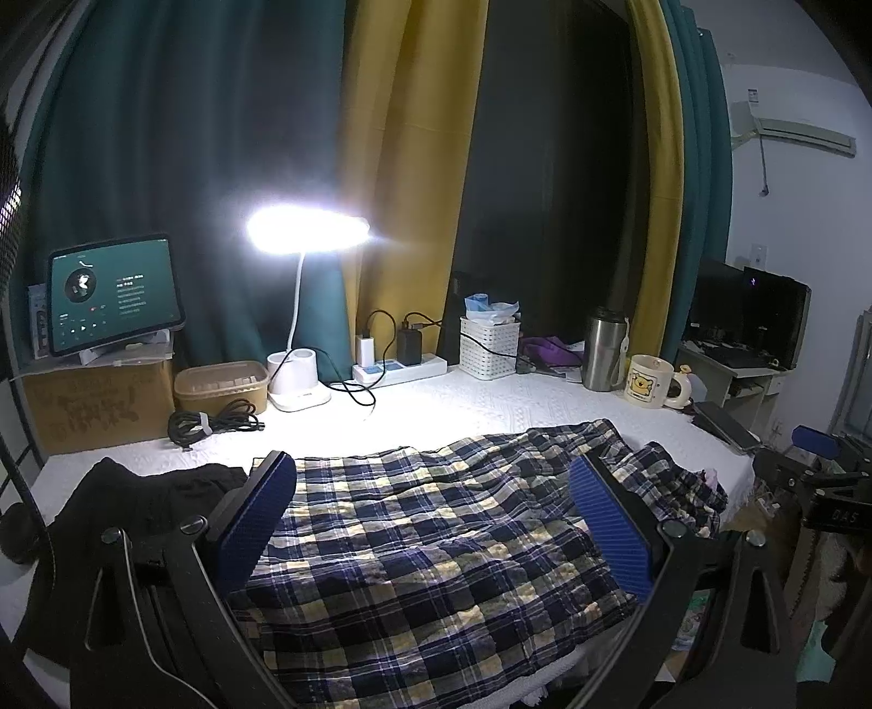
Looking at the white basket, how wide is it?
11.9 cm wide.
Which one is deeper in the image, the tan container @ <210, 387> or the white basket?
The white basket, I'd say.
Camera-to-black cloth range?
Somewhere near 25.9 cm.
